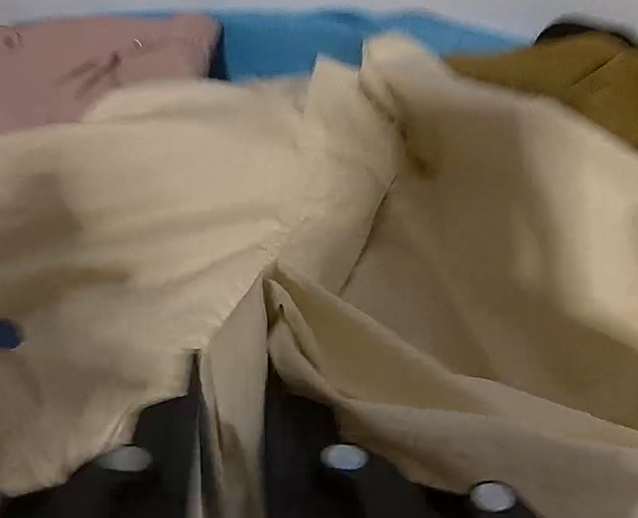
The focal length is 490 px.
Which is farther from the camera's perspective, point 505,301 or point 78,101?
point 78,101

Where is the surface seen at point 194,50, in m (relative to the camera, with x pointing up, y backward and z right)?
(0.184, -0.391, -0.104)

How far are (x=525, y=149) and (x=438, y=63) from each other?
0.076 meters

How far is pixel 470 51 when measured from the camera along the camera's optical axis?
32.7 centimetres

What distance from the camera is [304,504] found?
0.071 meters

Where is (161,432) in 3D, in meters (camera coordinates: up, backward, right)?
(-0.033, -0.083, -0.028)

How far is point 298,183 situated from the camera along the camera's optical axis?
11.50 inches

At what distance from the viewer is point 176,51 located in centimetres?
39.0

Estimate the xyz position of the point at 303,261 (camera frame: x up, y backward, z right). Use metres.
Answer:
(-0.001, -0.256, -0.008)

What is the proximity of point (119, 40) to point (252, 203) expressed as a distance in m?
0.280

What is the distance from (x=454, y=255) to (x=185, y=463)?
0.173 metres

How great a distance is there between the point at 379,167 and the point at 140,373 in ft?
0.576

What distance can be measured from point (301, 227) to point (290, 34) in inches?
7.96

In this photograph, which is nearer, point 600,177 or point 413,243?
point 600,177

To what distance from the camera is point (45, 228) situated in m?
0.289

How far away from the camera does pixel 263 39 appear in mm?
393

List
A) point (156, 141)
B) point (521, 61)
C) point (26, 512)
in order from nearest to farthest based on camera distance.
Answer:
point (26, 512) < point (521, 61) < point (156, 141)

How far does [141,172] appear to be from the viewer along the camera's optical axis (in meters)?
0.299

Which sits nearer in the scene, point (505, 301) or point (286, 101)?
point (505, 301)

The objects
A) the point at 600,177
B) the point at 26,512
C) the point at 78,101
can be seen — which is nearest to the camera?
the point at 26,512

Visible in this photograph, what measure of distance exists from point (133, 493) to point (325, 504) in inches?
1.22

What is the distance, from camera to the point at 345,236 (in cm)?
26.2

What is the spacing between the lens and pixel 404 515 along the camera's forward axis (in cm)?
6.5
